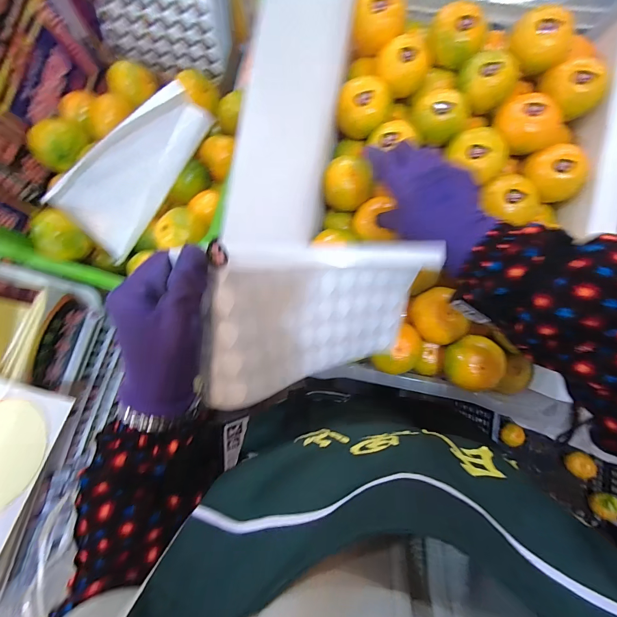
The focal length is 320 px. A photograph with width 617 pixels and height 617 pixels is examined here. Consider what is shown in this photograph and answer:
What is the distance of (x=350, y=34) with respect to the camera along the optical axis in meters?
0.407

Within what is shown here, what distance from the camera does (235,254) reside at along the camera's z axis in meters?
0.316

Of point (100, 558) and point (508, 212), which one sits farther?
point (508, 212)

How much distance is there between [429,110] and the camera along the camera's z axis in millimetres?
384

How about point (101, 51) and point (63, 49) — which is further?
point (101, 51)

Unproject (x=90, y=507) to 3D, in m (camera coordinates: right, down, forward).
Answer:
(-0.166, 0.151, 0.242)

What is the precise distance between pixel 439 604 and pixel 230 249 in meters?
0.288

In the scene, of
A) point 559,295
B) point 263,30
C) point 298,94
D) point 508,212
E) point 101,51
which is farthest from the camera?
point 101,51

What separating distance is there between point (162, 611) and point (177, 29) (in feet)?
2.133

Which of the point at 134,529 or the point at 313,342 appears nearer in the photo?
the point at 134,529

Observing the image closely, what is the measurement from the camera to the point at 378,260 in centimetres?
30.6

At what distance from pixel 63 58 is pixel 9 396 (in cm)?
46.6

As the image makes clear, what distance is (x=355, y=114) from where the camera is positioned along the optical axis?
0.401 m

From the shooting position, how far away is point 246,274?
0.857ft

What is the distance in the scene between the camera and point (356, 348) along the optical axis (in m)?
0.360

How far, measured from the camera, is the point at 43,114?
0.451 metres

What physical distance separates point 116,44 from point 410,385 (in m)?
0.678

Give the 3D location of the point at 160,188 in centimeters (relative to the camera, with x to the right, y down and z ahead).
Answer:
(-19.9, -16.2, 42.9)

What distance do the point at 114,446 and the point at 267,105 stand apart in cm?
33.7

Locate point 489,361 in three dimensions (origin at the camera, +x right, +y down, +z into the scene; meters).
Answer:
(0.213, 0.062, 0.376)

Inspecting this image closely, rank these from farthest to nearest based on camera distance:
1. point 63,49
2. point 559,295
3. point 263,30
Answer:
point 63,49, point 263,30, point 559,295

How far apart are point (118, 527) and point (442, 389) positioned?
14.32 inches

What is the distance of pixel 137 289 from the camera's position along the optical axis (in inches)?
9.20
